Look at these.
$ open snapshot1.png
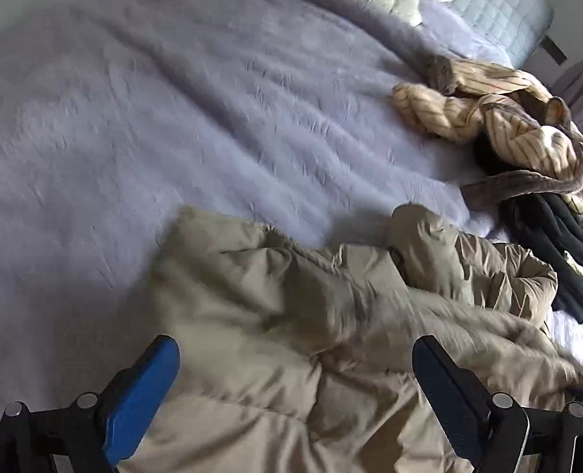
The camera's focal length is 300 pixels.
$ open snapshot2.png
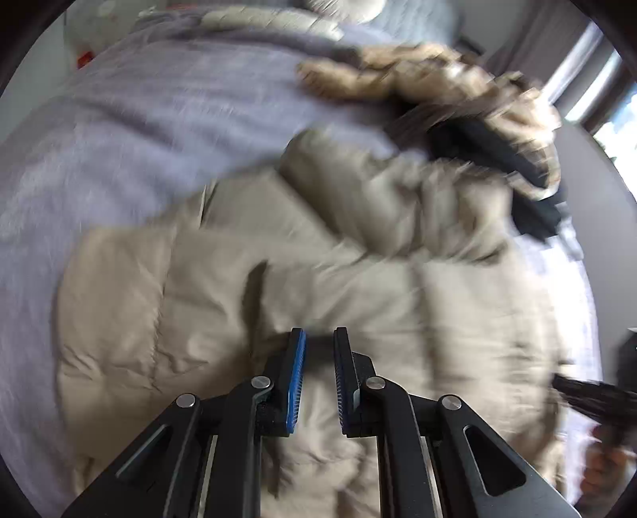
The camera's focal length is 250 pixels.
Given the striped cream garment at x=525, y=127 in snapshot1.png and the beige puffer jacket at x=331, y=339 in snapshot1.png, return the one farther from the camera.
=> The striped cream garment
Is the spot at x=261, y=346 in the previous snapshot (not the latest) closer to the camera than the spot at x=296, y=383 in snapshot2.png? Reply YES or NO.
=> NO
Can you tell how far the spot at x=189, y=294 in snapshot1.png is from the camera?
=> Approximately 0.205 metres
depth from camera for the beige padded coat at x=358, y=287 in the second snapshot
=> Approximately 0.158 metres
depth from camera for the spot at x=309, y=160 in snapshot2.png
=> Approximately 0.192 metres
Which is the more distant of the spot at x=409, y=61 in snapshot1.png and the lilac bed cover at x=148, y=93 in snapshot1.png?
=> The spot at x=409, y=61 in snapshot1.png
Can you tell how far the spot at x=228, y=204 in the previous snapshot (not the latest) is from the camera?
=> Approximately 0.283 metres
